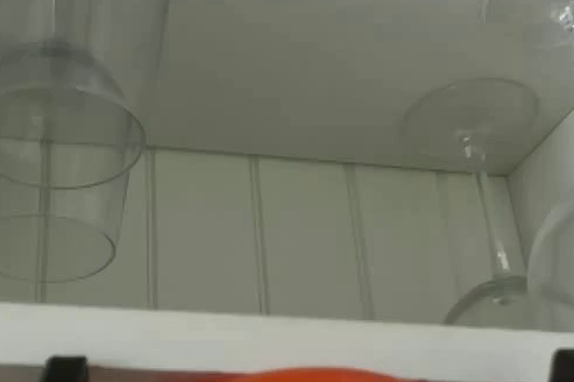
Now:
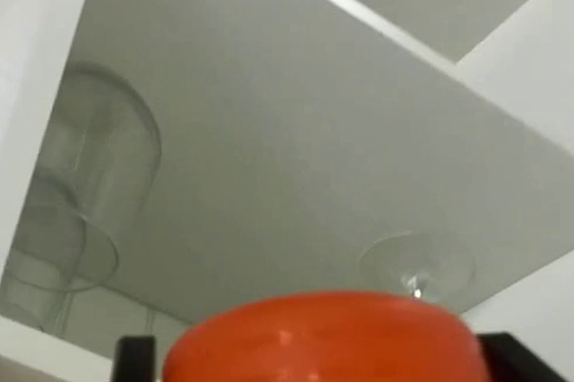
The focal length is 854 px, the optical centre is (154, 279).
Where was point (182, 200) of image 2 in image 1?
[232, 19]
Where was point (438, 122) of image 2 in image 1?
out of view
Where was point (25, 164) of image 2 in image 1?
out of view
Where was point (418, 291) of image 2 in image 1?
out of view
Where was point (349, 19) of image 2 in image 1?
out of view
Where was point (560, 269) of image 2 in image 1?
out of view
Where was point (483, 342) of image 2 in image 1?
on the gripper
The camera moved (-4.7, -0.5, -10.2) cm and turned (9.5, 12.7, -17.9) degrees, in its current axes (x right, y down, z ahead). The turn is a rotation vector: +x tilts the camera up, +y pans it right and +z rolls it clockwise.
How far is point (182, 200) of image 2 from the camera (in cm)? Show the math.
Match in image 1: (232, 19)
Lens distortion: small
Without the rotation = (232, 19) rotated by (-9.5, -12.7, 17.9) degrees = (97, 173)
Shift in x = 97 - 182 = -85 px
Pixels from centre = 97 - 154 = -57 px
Depth = (focal length * move right - pixels from centre * move ahead) / shift = (854 * (-4.7) - (-57) * (-10.2)) / (-85) = (-4013.8 - 581.4) / (-85) = -4595.2 / (-85) = 54.1 cm
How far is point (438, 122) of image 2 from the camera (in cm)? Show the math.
Match in image 1: out of view, so can't triangulate
Estimated depth ~ 46.3 cm
